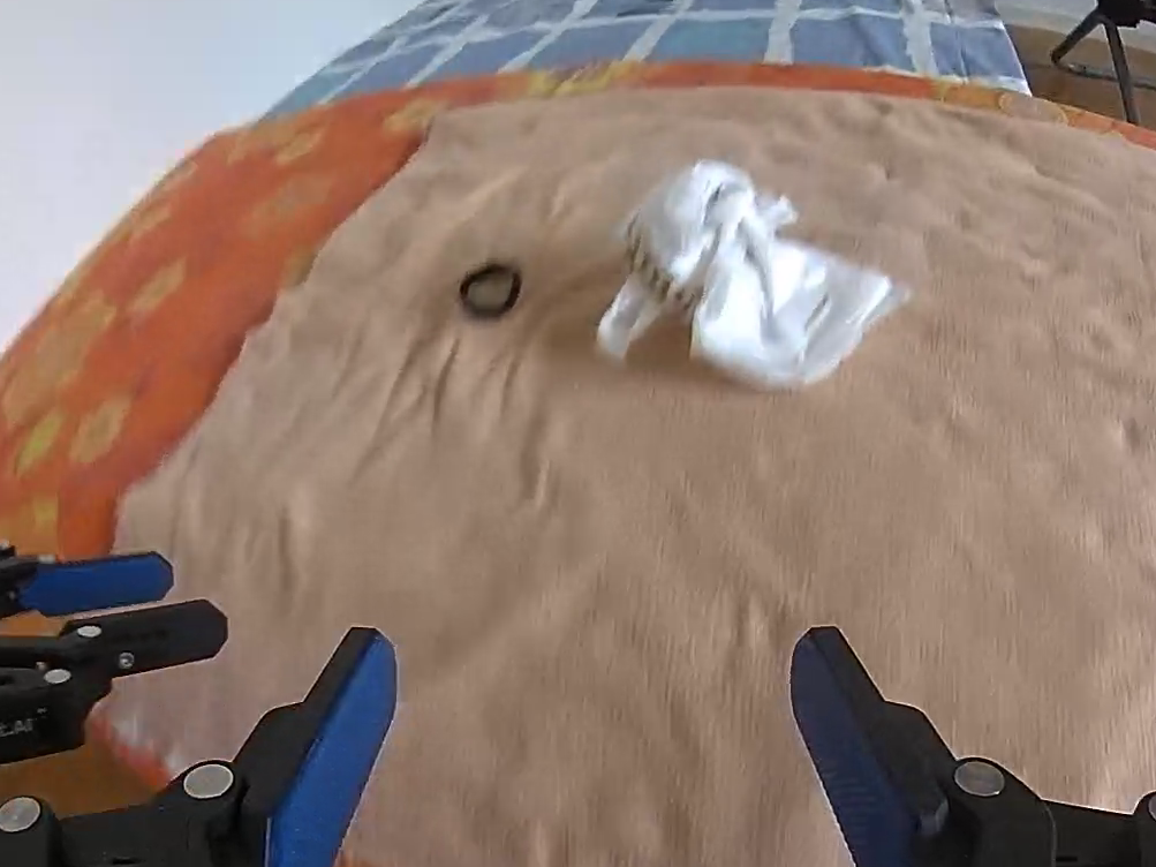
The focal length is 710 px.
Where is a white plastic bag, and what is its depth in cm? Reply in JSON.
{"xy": [778, 314], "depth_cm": 28.9}
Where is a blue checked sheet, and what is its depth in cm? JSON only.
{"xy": [906, 2], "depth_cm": 64.6}
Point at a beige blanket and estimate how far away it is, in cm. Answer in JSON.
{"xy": [1085, 502], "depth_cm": 22.8}
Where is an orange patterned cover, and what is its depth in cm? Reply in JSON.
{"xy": [125, 356], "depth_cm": 47.8}
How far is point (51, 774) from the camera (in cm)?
26.4
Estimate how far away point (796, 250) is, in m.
0.30
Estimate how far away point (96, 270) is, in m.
0.64
